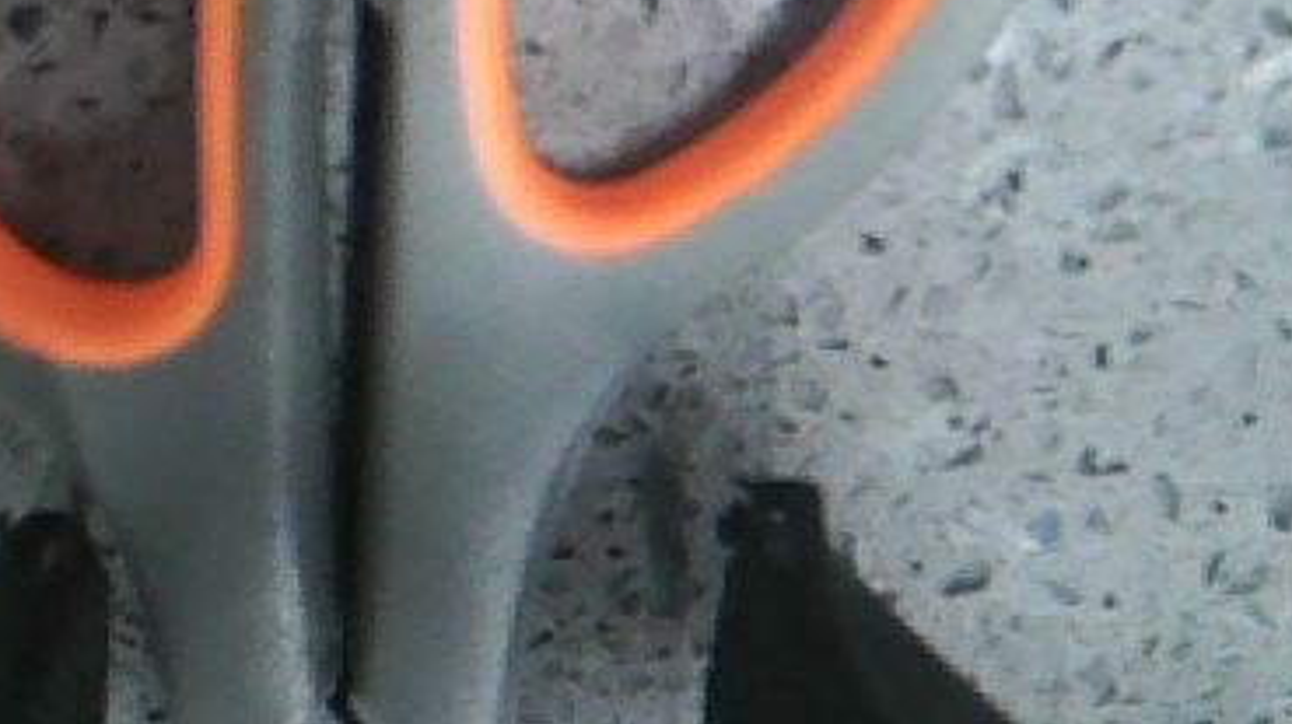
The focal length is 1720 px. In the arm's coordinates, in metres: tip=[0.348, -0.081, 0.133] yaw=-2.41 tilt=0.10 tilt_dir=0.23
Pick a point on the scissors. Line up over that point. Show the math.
Scissors: at (323, 540)
Where the gripper would land: (418, 578)
Gap right in the image ≈ -0.007 m
Gap up in the image ≈ 0.002 m
Image right, in the arm's axes = (cos(yaw), sin(yaw)) = (cos(-2.41), sin(-2.41)) = (-0.744, -0.668)
Image up, in the arm's axes = (-sin(yaw), cos(yaw)) = (0.668, -0.744)
Move = gap right × image right + gap up × image up = -0.007 × (-0.744, -0.668) + 0.002 × (0.668, -0.744) = (0.007, 0.003) m
New position = tip + move = (0.348, -0.081) + (0.007, 0.003) = (0.355, -0.078) m
Length of the move = √(0.007² + 0.003²) = 0.008 m
Already lined up (within 0.02 m)? 0.008 < 0.02, so yes
